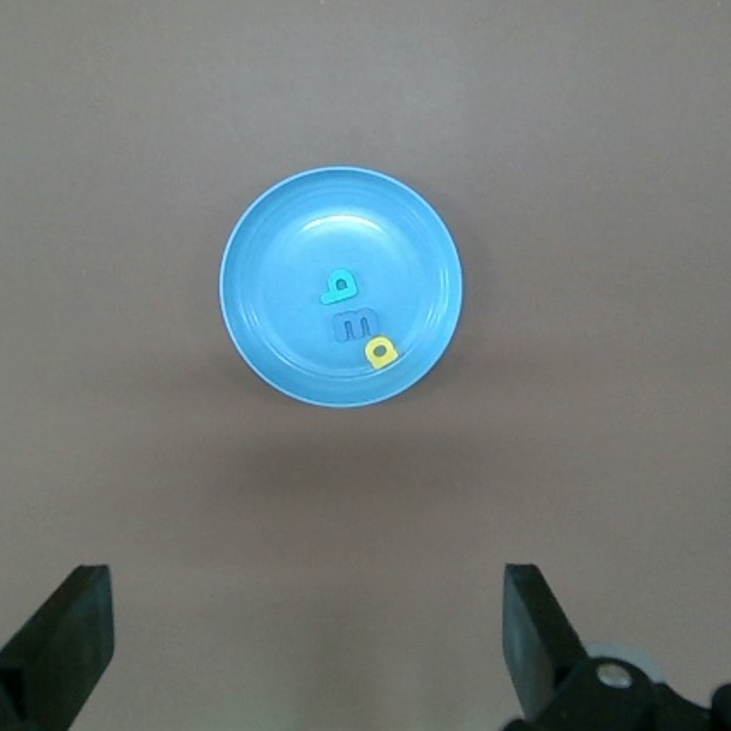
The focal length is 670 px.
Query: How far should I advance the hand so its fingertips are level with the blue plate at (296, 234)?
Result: 39.8 cm
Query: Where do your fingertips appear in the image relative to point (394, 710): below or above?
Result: above
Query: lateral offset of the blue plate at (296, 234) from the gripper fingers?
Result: 3.7 cm to the left
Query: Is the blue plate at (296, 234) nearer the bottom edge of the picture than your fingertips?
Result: no
